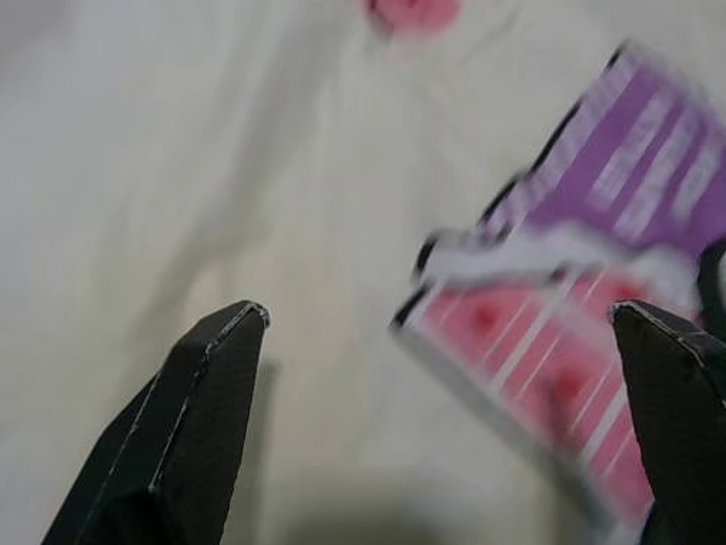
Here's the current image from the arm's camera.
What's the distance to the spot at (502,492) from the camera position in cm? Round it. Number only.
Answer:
13
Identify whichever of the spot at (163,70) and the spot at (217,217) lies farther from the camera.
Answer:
spot at (163,70)
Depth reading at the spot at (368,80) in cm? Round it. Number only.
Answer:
20
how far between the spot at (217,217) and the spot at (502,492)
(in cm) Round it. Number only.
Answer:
10
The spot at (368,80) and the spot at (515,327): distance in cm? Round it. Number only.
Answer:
10
